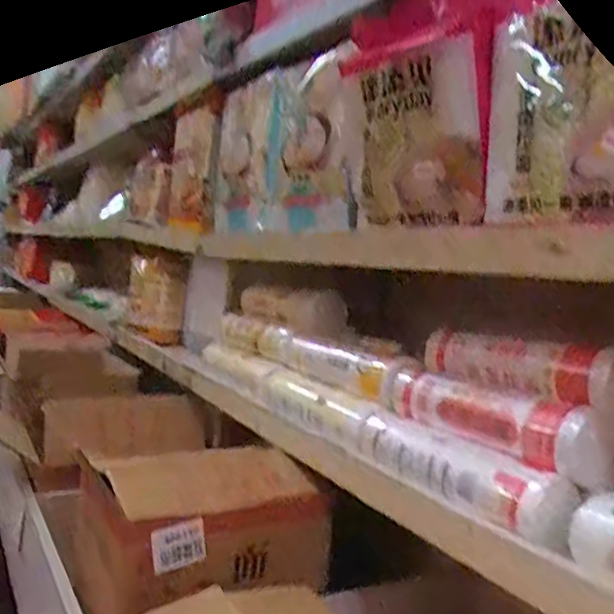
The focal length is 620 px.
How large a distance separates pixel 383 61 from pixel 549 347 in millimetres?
316

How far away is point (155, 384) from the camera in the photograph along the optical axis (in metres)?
1.183

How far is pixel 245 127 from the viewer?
3.317 ft

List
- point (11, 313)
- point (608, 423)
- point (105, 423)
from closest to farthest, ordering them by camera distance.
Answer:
point (608, 423) → point (105, 423) → point (11, 313)

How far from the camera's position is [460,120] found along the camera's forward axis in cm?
56.1

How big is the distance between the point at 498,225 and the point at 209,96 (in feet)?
2.728

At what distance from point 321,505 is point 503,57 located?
536 millimetres

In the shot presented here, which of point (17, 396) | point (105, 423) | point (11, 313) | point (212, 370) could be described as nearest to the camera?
point (212, 370)

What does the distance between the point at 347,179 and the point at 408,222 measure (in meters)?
0.134

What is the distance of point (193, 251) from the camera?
4.053ft

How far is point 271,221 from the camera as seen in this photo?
965 millimetres

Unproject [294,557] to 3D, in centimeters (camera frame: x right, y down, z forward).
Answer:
(-1.5, 31.3, 78.0)

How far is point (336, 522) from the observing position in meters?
0.777

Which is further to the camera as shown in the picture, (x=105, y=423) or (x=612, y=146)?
(x=105, y=423)

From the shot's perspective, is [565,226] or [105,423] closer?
[565,226]

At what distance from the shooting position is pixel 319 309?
101.3 cm

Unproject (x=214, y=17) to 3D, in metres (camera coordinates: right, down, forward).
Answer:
(-0.152, -0.475, 1.025)

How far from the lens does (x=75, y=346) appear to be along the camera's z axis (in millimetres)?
1519

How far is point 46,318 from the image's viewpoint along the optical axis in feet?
5.960

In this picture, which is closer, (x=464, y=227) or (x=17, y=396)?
(x=464, y=227)

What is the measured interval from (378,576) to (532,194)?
55.4cm

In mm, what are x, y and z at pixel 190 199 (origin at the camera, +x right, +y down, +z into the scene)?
(-234, -217, 1259)

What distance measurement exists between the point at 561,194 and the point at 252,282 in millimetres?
603
